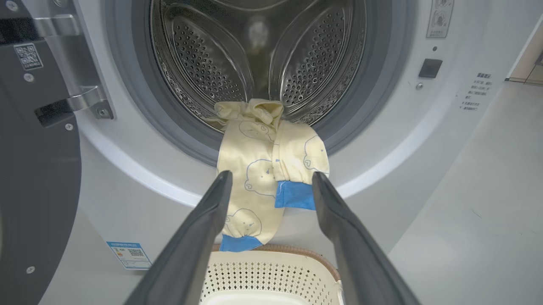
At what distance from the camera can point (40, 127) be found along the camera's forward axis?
18.4 cm

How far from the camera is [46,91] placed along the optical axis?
184 mm

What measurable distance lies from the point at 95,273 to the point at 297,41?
2.486 ft

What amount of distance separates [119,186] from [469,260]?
2.812 ft

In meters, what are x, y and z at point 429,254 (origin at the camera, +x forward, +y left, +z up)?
(0.567, -0.449, -0.262)

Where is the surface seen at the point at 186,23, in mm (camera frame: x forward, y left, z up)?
(504, 208, 343)

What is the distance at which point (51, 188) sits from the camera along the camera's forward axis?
202 millimetres

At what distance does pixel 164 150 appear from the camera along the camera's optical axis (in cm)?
29.5

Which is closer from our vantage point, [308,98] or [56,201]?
[56,201]

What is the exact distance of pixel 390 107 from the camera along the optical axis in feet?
0.891

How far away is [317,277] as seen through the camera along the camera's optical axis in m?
0.400

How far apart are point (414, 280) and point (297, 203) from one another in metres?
0.441

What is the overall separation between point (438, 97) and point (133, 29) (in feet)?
1.202

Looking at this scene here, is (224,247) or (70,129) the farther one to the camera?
(224,247)

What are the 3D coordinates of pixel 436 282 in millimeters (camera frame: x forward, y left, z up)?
(500, -417, -305)

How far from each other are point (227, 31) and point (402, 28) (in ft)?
1.447

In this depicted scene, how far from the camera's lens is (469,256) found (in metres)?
0.563

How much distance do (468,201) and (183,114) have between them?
3.302 ft

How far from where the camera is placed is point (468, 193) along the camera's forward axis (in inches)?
30.96

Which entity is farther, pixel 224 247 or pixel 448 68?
pixel 224 247

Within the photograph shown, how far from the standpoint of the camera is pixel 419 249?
22.75 inches

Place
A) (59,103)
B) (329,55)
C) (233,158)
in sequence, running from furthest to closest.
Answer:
(329,55), (233,158), (59,103)

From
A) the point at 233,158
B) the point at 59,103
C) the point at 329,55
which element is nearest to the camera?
the point at 59,103
